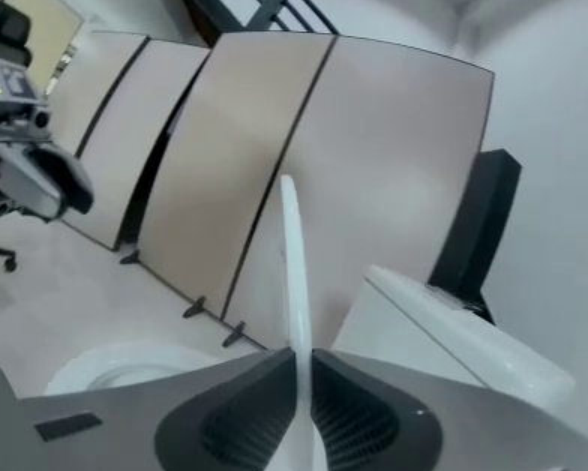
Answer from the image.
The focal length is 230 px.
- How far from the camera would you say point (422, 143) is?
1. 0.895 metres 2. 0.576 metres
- 1.
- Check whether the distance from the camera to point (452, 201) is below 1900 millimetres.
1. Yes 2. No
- 1.
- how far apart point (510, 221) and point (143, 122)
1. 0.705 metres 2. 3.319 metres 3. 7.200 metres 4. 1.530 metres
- 2.
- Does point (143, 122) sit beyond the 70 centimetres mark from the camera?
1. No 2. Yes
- 2.
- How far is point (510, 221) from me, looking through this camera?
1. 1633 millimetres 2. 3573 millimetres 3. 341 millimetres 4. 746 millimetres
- 1.
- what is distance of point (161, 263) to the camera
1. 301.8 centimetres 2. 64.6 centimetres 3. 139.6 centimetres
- 3.
